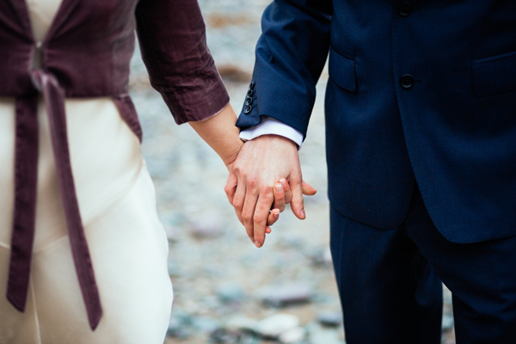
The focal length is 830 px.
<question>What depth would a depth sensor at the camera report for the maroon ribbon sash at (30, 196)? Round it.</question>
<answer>approx. 1.0 metres</answer>
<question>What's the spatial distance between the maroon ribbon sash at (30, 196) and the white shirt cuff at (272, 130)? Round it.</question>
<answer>approx. 0.5 metres</answer>
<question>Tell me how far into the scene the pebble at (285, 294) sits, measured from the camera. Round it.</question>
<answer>approx. 2.1 metres</answer>
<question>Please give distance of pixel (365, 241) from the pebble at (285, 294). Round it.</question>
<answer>approx. 0.7 metres</answer>
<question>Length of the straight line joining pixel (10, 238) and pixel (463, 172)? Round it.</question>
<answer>approx. 0.7 metres</answer>
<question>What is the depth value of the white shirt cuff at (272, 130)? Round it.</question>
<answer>approx. 1.4 metres</answer>
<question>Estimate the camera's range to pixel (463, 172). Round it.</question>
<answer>approx. 1.3 metres</answer>
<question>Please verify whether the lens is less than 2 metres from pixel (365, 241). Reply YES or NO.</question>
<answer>YES</answer>
